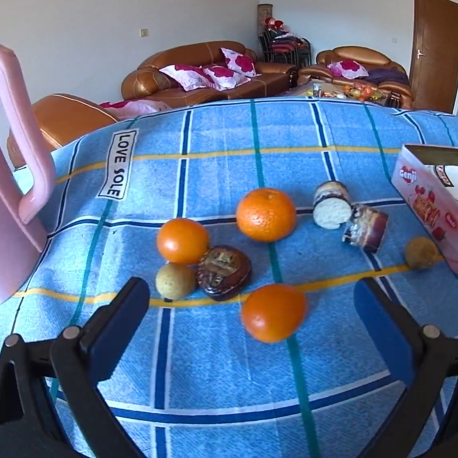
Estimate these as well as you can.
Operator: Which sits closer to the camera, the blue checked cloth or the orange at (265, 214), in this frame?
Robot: blue checked cloth
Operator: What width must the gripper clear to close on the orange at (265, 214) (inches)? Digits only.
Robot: 1.8
